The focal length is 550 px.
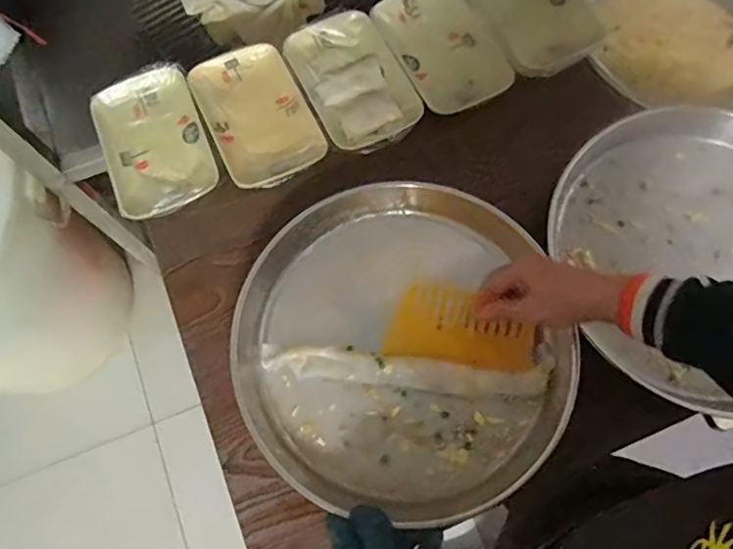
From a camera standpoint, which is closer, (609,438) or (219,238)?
(609,438)

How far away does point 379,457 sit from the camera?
57.2cm

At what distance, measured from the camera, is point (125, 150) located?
66.1 centimetres

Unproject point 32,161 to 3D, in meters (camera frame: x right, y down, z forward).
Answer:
(-0.488, -0.165, 0.793)

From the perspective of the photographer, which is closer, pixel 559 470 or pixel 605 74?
pixel 559 470

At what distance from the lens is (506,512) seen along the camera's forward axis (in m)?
0.547

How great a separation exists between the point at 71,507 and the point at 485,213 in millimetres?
1180

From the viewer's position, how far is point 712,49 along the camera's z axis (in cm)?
81.0

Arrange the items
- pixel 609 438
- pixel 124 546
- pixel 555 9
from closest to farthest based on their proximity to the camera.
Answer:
pixel 609 438, pixel 555 9, pixel 124 546

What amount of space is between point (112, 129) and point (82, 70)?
584mm

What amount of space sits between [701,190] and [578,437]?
0.322 meters

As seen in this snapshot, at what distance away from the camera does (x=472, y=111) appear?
0.684 m

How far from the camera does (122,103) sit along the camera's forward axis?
676mm

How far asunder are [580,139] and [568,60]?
98mm

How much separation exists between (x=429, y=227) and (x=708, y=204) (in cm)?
31.9

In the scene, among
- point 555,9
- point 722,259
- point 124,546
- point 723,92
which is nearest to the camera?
point 722,259

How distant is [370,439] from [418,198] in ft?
0.889

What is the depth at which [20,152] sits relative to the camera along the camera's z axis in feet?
2.534

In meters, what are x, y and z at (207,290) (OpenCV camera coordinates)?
(-0.182, 0.018, 0.625)

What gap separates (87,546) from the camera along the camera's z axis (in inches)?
48.72

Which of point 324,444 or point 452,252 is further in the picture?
point 452,252

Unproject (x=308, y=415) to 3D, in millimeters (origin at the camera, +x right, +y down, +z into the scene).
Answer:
(-62, 149, 581)

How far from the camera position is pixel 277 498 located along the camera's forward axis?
568 millimetres
